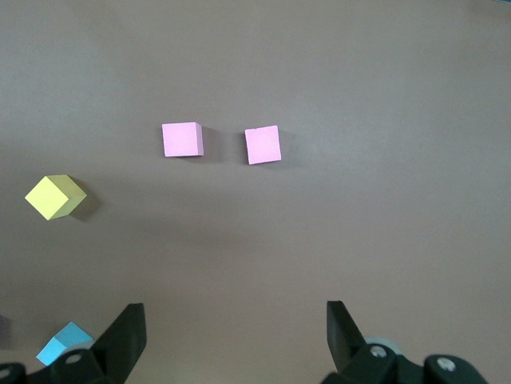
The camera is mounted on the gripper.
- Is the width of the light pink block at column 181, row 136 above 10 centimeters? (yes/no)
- no
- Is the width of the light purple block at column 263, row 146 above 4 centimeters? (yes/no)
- yes
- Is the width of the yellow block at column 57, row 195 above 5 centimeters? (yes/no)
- yes
